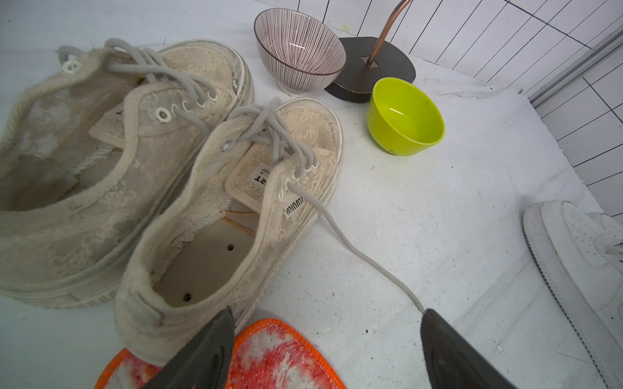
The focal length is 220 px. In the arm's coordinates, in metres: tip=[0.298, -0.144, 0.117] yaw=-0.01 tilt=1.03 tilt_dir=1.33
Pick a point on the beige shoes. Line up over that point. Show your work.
Beige shoes: at (219, 219)
Where the gripper would land: (278, 323)
Gap right in the picture ≈ -0.056 m
Gap up in the picture ≈ 0.065 m
Picture right, in the arm's axes = (cos(yaw), sin(yaw)) = (cos(-0.01), sin(-0.01)) = (1.000, -0.010)
Picture up, in the arm's axes = (-sin(yaw), cos(yaw)) = (0.010, 1.000)
Move = gap right × picture right + gap up × picture up = -0.056 × (1.000, -0.010) + 0.065 × (0.010, 1.000) = (-0.055, 0.066) m
Goal = tip + move = (0.298, -0.144) + (-0.055, 0.066) = (0.243, -0.078) m
Length of the move = √((-0.055)² + 0.066²) = 0.086 m
Lined up to begin with (within 0.02 m)? 0.086 ≥ 0.02, so no
